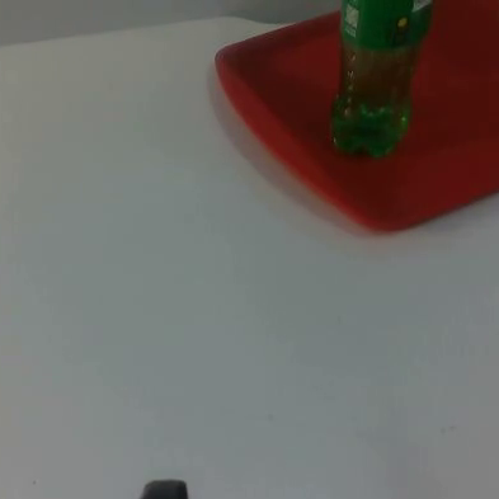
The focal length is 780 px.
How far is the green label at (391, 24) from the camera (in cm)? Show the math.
True size ≈ 5.8 cm
Edges: (342, 24), (428, 24)
Size in the image = 428 − 342 = 86 px
Distance from the camera = focal length × true size / size in the image = 780 × 5.8 / 86 = 52.6 cm
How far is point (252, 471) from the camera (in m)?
0.443
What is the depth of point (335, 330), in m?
0.506
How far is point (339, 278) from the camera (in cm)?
53.5
